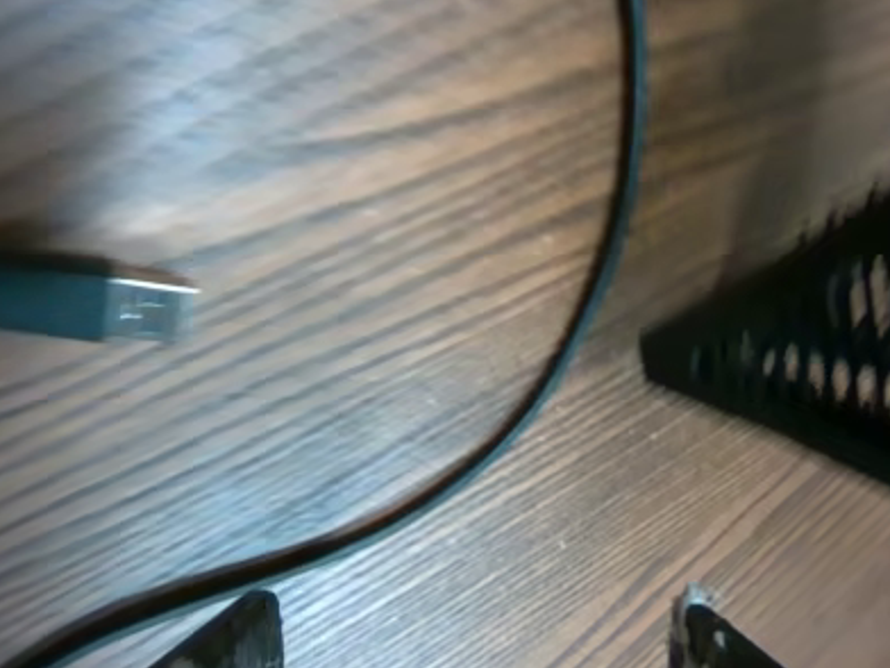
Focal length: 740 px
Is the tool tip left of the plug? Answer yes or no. No
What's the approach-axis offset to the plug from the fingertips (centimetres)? 5 centimeters
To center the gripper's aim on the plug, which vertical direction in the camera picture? Up
